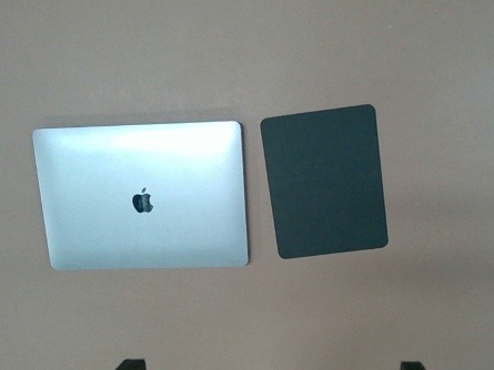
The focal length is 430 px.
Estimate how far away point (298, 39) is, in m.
0.592
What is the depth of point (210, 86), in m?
0.606
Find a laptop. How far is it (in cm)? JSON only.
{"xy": [137, 195], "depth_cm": 62.9}
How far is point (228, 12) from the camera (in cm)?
58.8
